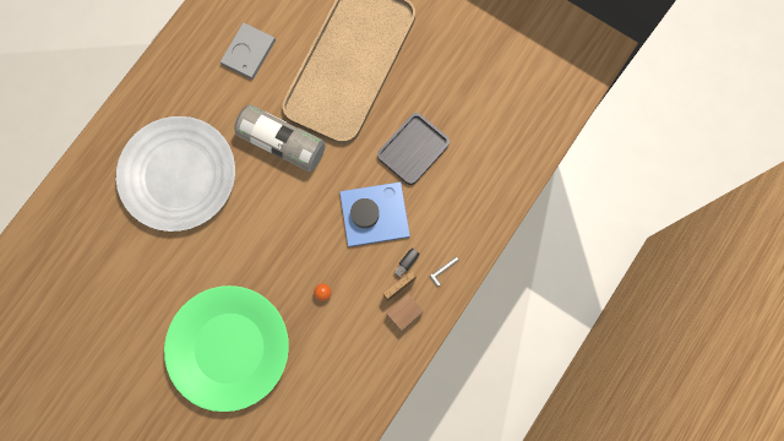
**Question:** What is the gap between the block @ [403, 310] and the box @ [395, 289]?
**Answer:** About 1.2 cm

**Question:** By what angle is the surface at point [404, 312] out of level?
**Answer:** About 0 deg

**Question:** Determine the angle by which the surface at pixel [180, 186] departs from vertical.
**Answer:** About 90 deg

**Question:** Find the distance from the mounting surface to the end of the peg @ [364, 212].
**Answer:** About 1.8 cm

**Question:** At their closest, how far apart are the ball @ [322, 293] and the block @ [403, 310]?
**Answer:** About 8.7 cm

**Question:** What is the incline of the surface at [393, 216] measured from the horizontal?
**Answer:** About 0 deg

